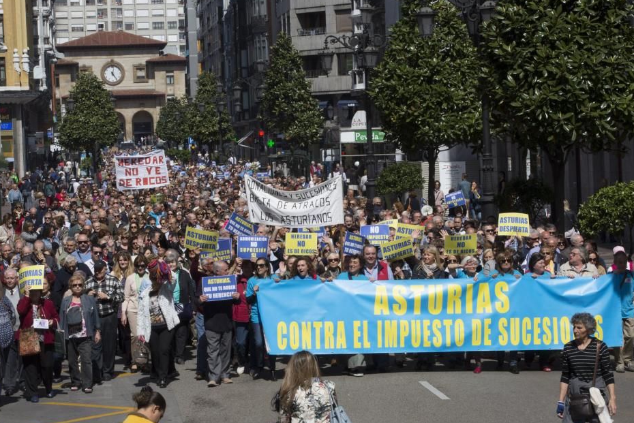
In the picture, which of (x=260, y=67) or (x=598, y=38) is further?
(x=260, y=67)

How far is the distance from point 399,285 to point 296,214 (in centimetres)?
463

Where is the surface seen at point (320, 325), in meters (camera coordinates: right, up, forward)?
(0.05, -1.43, 14.34)

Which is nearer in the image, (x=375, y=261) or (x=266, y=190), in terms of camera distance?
(x=375, y=261)

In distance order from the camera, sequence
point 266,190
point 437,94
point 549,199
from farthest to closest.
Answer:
point 437,94, point 549,199, point 266,190

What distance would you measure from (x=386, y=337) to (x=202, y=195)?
2078 cm

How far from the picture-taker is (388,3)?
192 feet

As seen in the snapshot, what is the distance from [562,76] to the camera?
19246 mm

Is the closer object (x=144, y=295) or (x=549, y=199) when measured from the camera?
(x=144, y=295)

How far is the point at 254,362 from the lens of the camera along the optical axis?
1487 cm

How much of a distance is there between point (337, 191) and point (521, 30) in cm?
436

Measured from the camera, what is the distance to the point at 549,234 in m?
16.5

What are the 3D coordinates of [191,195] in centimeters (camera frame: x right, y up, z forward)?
(-384, 50, 3511)

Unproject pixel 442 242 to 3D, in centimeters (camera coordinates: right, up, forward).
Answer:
(200, -49, 1845)

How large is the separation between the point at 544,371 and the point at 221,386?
13.4 ft

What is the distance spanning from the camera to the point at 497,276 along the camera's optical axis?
1435 cm

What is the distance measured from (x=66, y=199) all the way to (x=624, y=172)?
18.0m

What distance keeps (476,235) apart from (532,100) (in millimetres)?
2851

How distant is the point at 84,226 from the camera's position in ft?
72.4

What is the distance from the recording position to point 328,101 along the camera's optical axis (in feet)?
249

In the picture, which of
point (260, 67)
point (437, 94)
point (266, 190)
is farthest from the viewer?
point (260, 67)

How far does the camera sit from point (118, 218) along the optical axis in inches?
1085

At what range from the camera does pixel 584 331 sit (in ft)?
30.1
